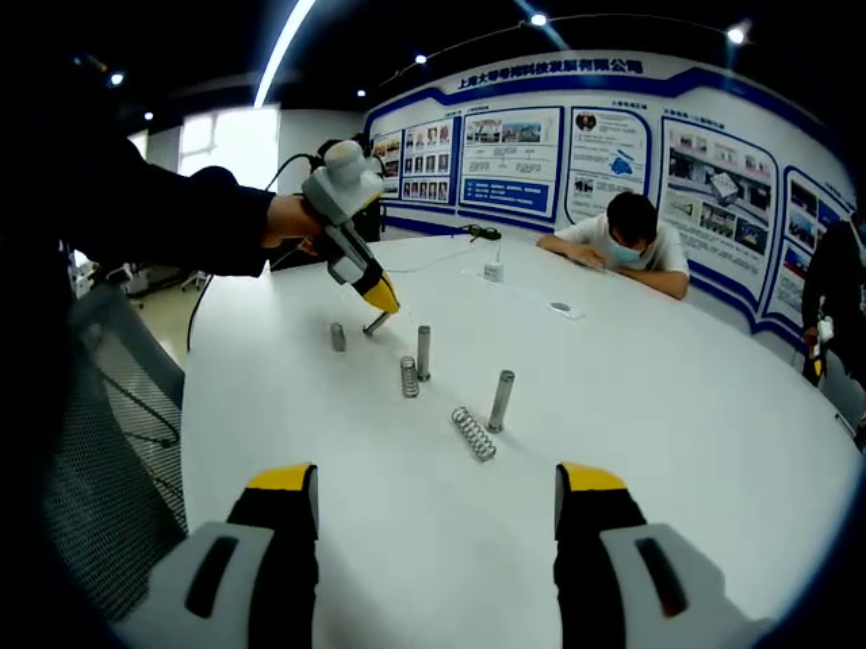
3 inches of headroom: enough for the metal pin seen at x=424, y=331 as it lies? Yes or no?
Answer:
yes
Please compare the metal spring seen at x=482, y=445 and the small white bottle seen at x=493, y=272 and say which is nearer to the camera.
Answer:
the metal spring
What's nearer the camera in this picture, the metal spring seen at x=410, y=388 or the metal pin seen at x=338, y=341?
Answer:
the metal spring
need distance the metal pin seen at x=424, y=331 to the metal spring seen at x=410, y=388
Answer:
2.2 inches
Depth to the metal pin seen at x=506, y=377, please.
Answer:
8.1 inches
